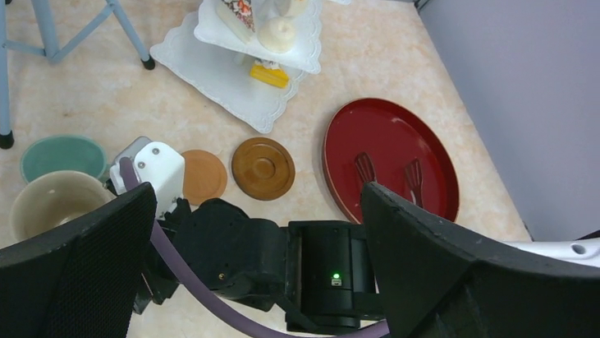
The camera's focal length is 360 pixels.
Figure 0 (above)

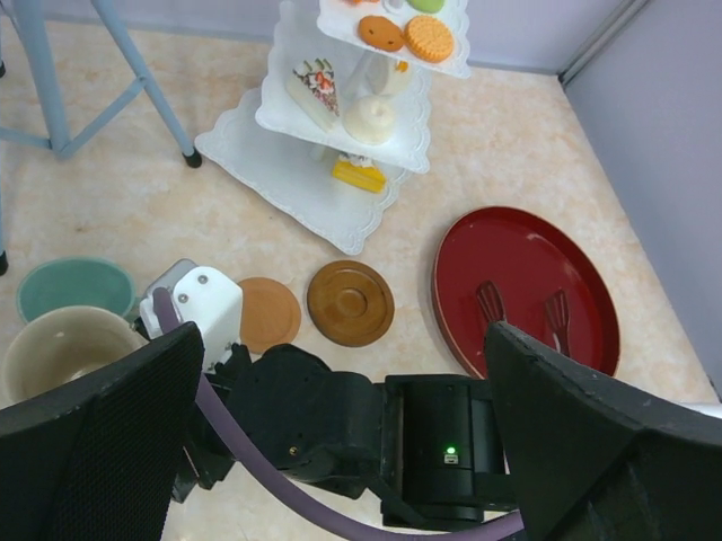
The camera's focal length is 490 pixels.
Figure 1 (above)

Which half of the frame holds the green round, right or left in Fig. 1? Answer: Left.
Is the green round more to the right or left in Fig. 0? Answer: Left.
